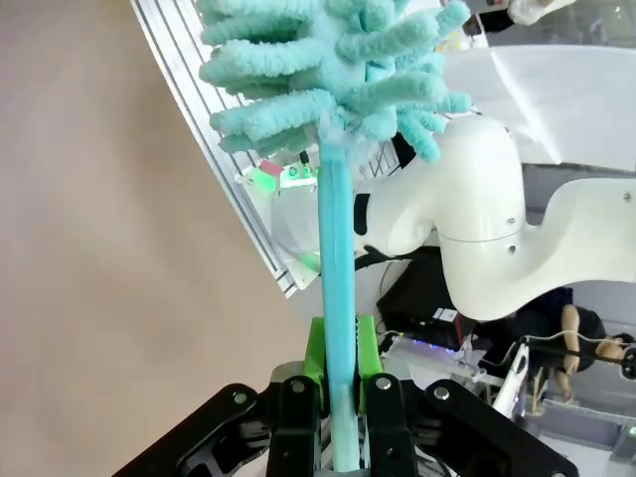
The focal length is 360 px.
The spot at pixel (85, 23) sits 25.8 centimetres from the camera.
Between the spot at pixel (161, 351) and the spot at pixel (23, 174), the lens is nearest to the spot at pixel (23, 174).
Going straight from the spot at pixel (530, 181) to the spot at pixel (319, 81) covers 373.4 centimetres.
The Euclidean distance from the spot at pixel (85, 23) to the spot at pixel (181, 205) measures 22.8 centimetres.
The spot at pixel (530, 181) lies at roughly 313.1 centimetres from the camera.
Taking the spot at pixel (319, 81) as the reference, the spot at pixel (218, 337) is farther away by 31.6 centimetres.
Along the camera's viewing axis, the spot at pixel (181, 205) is 36.4 centimetres out.
